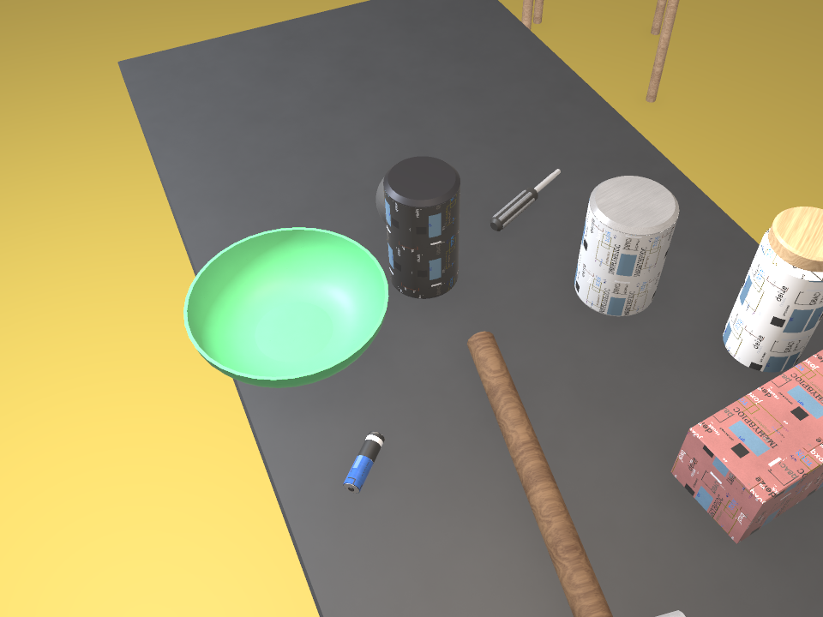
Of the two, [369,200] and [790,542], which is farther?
[369,200]

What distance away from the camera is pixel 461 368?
69.1 centimetres

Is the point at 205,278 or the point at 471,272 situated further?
the point at 471,272

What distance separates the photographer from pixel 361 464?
61.5cm

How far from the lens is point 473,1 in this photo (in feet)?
3.656

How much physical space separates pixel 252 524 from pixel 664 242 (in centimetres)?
105.2

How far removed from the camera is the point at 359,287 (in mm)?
731

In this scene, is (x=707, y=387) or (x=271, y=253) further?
(x=271, y=253)

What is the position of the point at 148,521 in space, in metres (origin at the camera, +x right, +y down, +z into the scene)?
(-0.489, 0.397, 1.475)

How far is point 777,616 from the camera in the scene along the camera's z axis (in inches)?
21.41

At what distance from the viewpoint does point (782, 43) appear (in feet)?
8.174

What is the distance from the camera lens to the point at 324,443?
0.645 metres

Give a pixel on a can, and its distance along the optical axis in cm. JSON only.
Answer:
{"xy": [423, 225], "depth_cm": 67.1}

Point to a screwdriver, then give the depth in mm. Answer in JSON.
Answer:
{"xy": [519, 204], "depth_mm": 807}

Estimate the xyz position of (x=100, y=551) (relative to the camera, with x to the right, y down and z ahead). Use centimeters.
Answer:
(-56.4, 44.1, 143.8)

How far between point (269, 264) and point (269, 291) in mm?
26

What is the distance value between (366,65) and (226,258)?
0.405m

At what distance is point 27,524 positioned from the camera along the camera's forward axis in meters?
1.478

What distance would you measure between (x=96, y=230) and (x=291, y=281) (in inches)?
56.62
